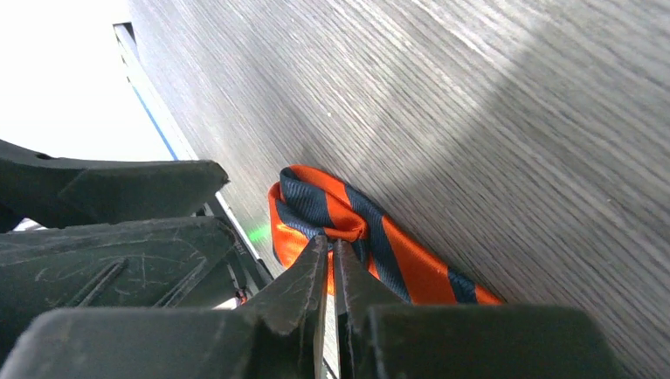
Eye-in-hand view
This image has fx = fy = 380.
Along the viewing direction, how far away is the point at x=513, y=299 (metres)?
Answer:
0.102 metres
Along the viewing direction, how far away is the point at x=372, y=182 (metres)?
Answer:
0.136 metres
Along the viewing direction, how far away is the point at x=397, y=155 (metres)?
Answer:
0.119 metres
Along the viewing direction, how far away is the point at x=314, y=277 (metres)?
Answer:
0.099 metres
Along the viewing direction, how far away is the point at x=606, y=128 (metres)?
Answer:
0.069 metres
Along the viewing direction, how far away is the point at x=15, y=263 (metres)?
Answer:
0.112 metres
